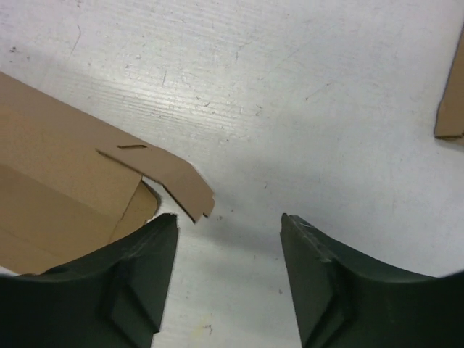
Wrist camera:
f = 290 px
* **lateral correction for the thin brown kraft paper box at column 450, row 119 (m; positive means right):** 0.149
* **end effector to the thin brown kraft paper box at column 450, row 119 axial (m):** 0.066
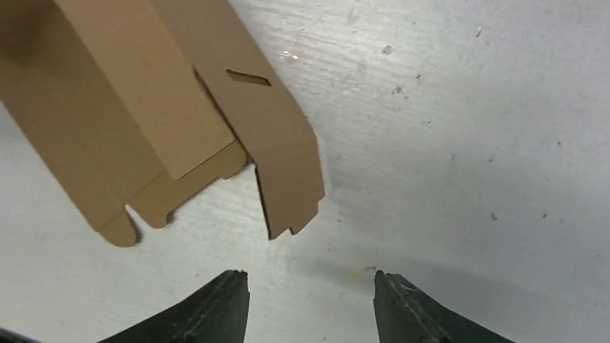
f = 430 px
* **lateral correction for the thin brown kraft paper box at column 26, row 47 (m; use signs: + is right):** -0.145
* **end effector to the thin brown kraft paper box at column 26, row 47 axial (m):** 0.120
